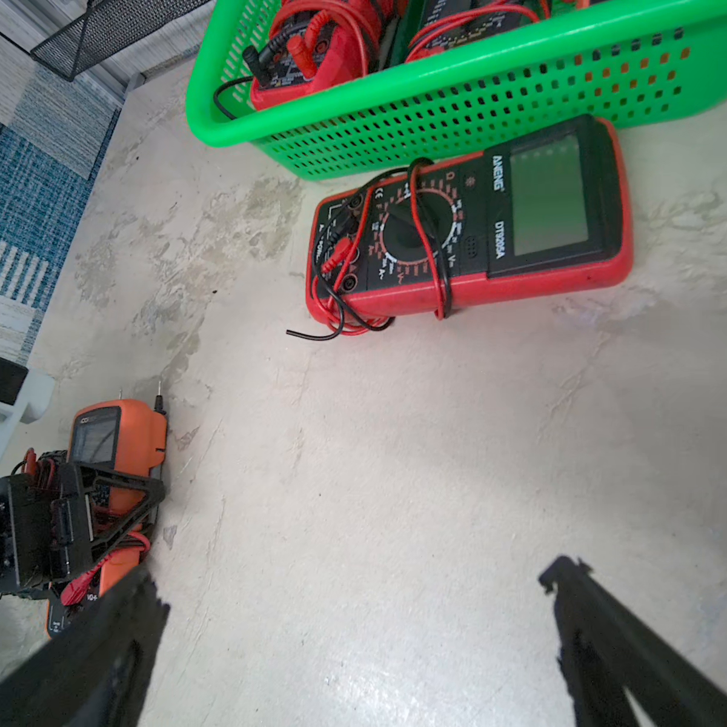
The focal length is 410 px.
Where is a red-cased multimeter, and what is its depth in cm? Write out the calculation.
Location: (524, 210)
Edges: (308, 255), (628, 194)
Size in pixels = √((628 - 308)² + (255 - 194)²) = 326 px
Actual size ≈ 18.1 cm
Distance from the camera = focal length × actual size / size in pixels = 410 × 18.1 / 326 = 22.8 cm
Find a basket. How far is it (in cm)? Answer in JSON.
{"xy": [633, 62], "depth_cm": 18.4}
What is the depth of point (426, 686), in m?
0.210
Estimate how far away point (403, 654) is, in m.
0.220
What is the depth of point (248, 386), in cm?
33.4
